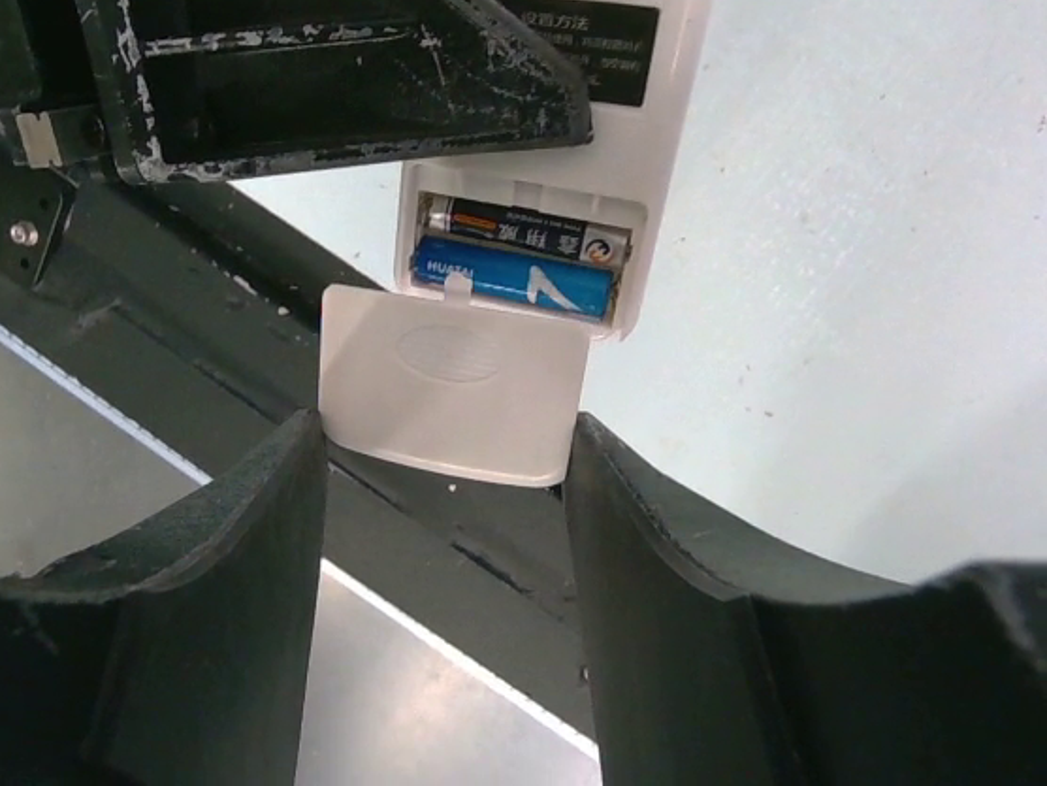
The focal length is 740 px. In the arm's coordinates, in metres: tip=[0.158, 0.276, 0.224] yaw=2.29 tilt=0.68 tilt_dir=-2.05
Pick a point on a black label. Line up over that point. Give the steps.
Black label: at (609, 40)
Where the gripper would land: (446, 421)
Offset right in the image: about 0.028 m
Offset up in the image: about 0.073 m
Image right, in the arm's axes = (cos(yaw), sin(yaw)) = (cos(2.29), sin(2.29)) = (-0.659, 0.752)
Image up, in the arm's axes = (-sin(yaw), cos(yaw)) = (-0.752, -0.659)
Move = offset right * image right + offset up * image up = 0.028 * (-0.659, 0.752) + 0.073 * (-0.752, -0.659) = (-0.073, -0.027) m
New position = tip + move = (0.158, 0.276) + (-0.073, -0.027) = (0.085, 0.249) m
Distance to move = sqrt((-0.073)^2 + (-0.027)^2) = 0.078 m
Lined up already (within 0.02 m)? 0.078 >= 0.02, so no
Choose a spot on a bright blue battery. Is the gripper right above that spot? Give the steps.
Bright blue battery: at (522, 278)
Where the gripper would land: (446, 421)
Offset right in the image: about 0.009 m
Offset up in the image: about 0.024 m
Image right, in the arm's axes = (cos(yaw), sin(yaw)) = (cos(2.29), sin(2.29)) = (-0.659, 0.752)
Image up, in the arm's axes = (-sin(yaw), cos(yaw)) = (-0.752, -0.659)
Move = offset right * image right + offset up * image up = 0.009 * (-0.659, 0.752) + 0.024 * (-0.752, -0.659) = (-0.024, -0.009) m
New position = tip + move = (0.158, 0.276) + (-0.024, -0.009) = (0.134, 0.267) m
Distance to move = sqrt((-0.024)^2 + (-0.009)^2) = 0.026 m
Lined up (within 0.02 m)? 0.026 >= 0.02, so no
